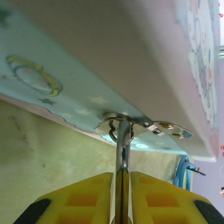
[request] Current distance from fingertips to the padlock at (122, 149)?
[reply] 1.8 cm
